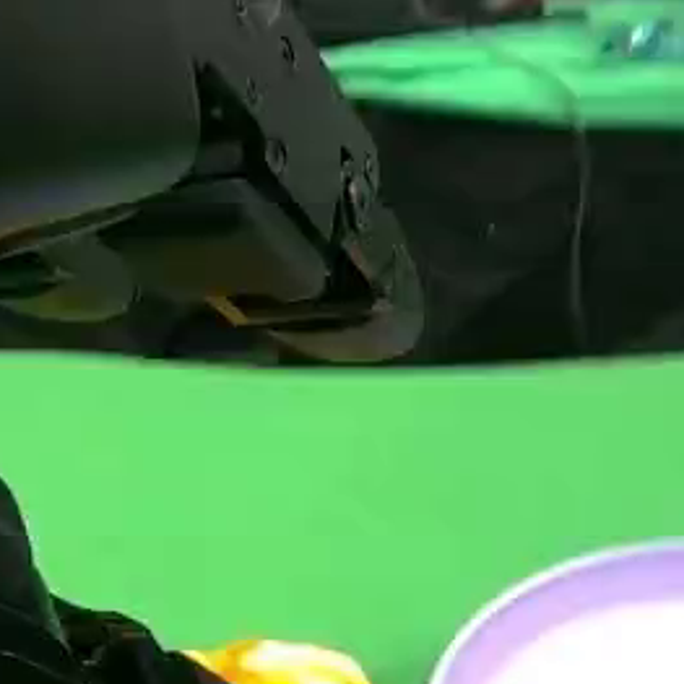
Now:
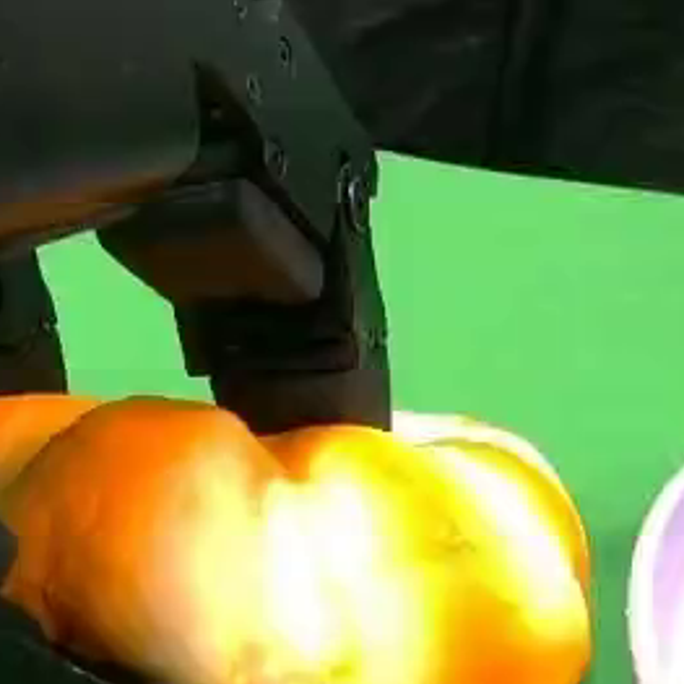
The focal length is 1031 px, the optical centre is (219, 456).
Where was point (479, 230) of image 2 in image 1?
[288, 438]
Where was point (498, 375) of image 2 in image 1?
[322, 579]
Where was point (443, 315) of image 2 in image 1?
[274, 530]
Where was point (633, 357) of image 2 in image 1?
[415, 541]
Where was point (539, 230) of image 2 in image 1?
[333, 429]
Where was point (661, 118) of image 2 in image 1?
[417, 261]
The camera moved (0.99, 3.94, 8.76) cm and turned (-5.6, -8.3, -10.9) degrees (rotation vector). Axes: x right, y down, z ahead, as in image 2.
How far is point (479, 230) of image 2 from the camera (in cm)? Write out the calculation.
Match in image 1: (288, 438)
Lens distortion: small
Corrected for the turn = (288, 438) rotated by (5.6, 8.3, 10.9) degrees = (453, 364)
Disparity in y = 364 − 230 = 134 px
Pixels from centre = 364 − 456 = -92 px
Depth = (focal length × move down − pixels from centre × move ahead) ÷ disparity = (1031 × 3.94 − (-92) × 8.76) ÷ 134 = (4062.14 − (-805.92)) ÷ 134 = 4868.06 ÷ 134 = 36.3 cm
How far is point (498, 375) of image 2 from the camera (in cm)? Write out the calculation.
Match in image 1: (322, 579)
Lens distortion: small
Corrected for the turn = (322, 579) rotated by (5.6, 8.3, 10.9) degrees = (458, 512)
Disparity in y = 512 − 375 = 137 px
Pixels from centre = 512 − 456 = 56 px
Depth = (focal length × move down − pixels from centre × move ahead) ÷ disparity = (1031 × 3.94 − 56 × 8.76) ÷ 137 = (4062.14 − 490.56) ÷ 137 = 3571.58 ÷ 137 = 26.1 cm
